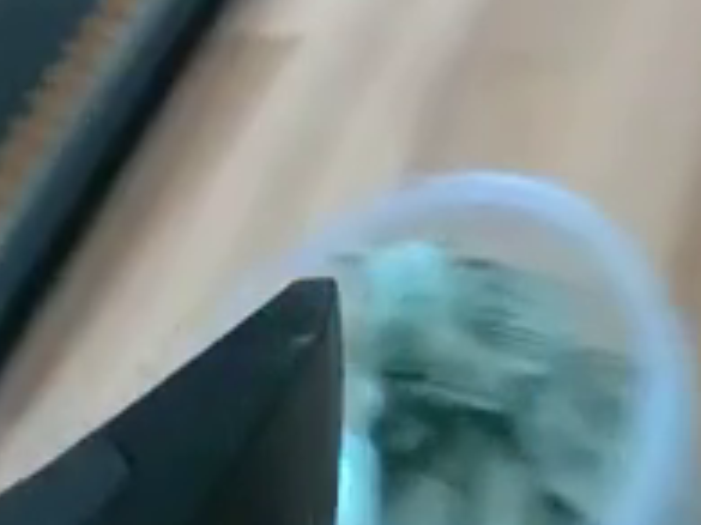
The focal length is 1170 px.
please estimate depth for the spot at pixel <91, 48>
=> Approximately 2.245 metres
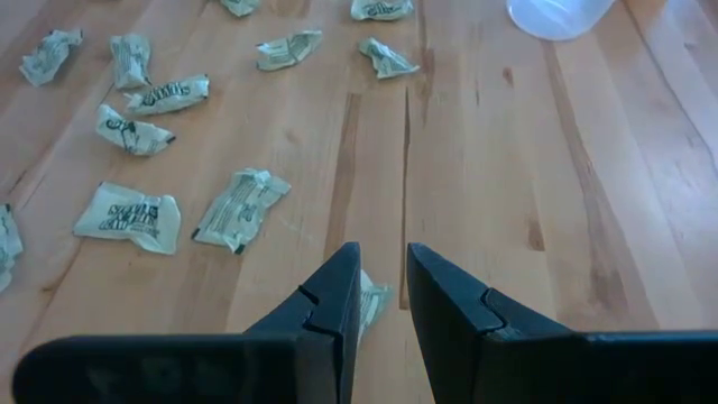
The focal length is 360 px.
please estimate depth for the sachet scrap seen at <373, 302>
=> Approximately 0.194 metres
